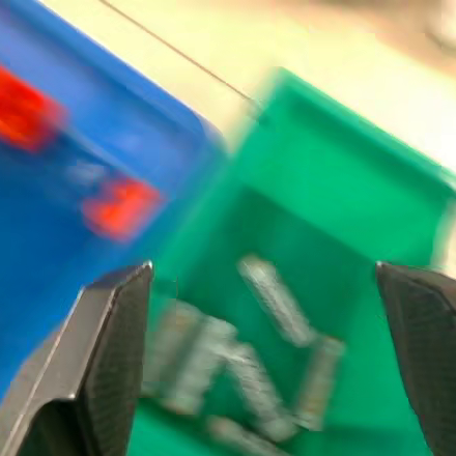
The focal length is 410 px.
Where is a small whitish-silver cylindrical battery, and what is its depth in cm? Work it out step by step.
Position in the image: (258, 272)
Endpoints: (247, 256), (308, 345)
Apparent size = sqrt((308 - 247)^2 + (345 - 256)^2) = 108 px
Actual size ≈ 5.9 cm
Depth = focal length * actual size / apparent size = 410 * 5.9 / 108 = 22.4 cm
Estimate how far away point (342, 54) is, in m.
0.340
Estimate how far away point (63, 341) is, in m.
0.066
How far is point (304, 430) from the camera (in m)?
0.207
